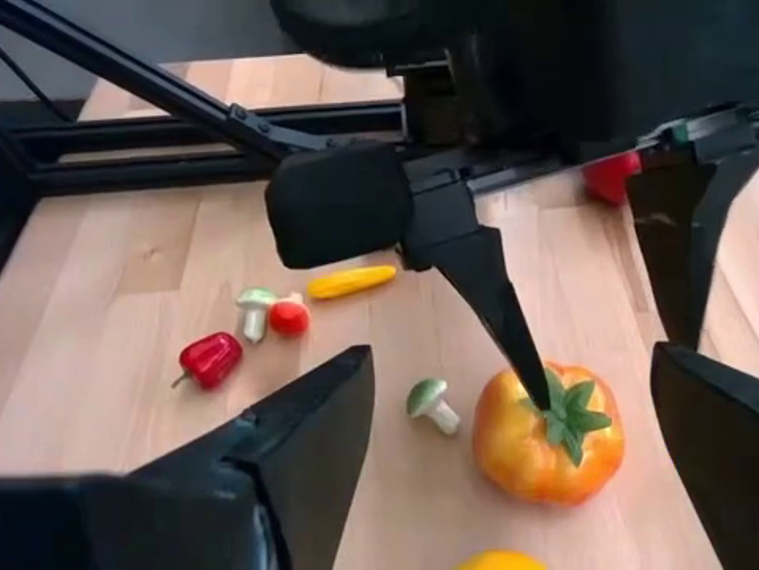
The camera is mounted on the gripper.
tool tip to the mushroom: 8.2 inches.
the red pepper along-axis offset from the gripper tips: 7.4 inches.
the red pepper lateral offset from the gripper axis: Left: 6.5 inches.
